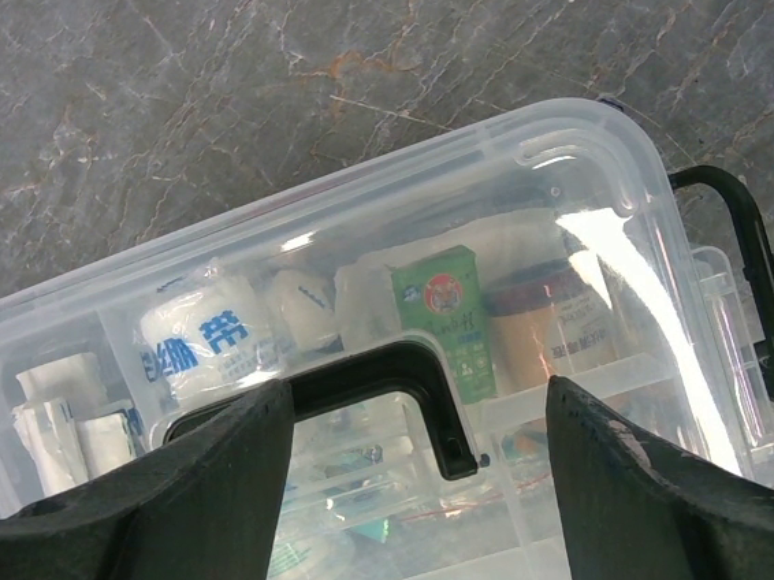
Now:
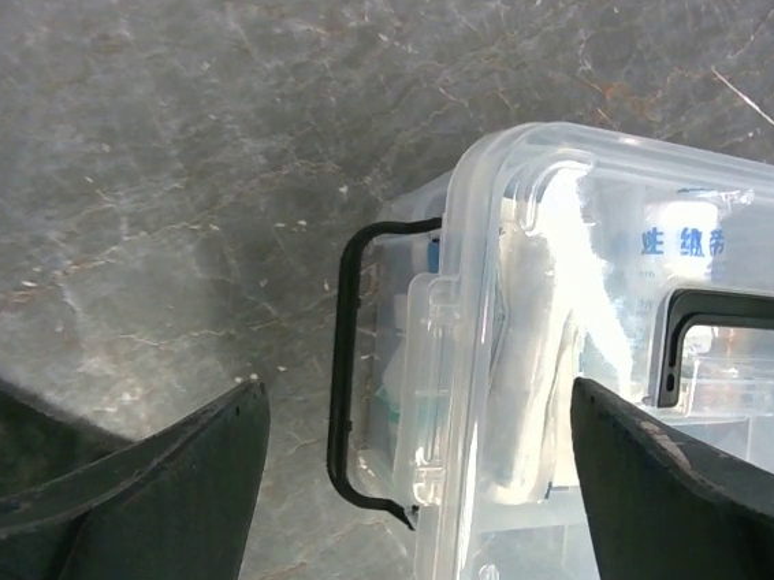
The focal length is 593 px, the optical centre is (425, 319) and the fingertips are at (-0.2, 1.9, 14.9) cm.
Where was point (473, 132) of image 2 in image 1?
[203, 201]
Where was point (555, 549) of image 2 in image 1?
out of view
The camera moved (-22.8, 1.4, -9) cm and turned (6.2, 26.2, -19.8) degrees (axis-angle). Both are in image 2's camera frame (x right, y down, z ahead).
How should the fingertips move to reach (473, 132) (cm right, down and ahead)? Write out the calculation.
Match in image 1: (203, 201)
Lens distortion: small
With the camera's turn undone = (203, 201) rotated by (-6.2, -26.2, 19.8) degrees = (-115, 95)
Disparity in x = -115 - 473 = -588 px
Pixels from centre = -115 - 425 = -540 px
Depth = (focal length * move right - pixels from centre * move ahead) / disparity = (593 * (-22.8) - (-540) * (-9)) / (-588) = (-13520.4 - 4860) / (-588) = -18380.4 / (-588) = 31.3 cm
Right of the camera = (x - centre x) * depth / focal length = (473 - 425) * 31.3 / 593 = 2.5 cm
Down from the camera = (y - centre y) * depth / focal length = (132 - 319) * 31.3 / 593 = -9.9 cm
Offset = (right, down, depth) - fingertips = (2.5, -9.9, 31.3) - (-0.2, 1.9, 14.9) = (2.7, -11.8, 16.4) cm
Would the fingertips close on that exact spot? no
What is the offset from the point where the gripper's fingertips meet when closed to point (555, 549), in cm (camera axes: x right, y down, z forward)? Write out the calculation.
Match in image 1: out of view, so can't triangulate
Depth ≈ 19.3 cm
Right of the camera = (x - centre x) * depth / focal length = (555 - 425) * 19.3 / 593 = 4.2 cm
Down from the camera = (y - centre y) * depth / focal length = (549 - 319) * 19.3 / 593 = 7.5 cm
Offset = (right, down, depth) - fingertips = (4.2, 7.5, 19.3) - (-0.2, 1.9, 14.9) = (4.4, 5.6, 4.4) cm
Would the fingertips close on that exact spot? no
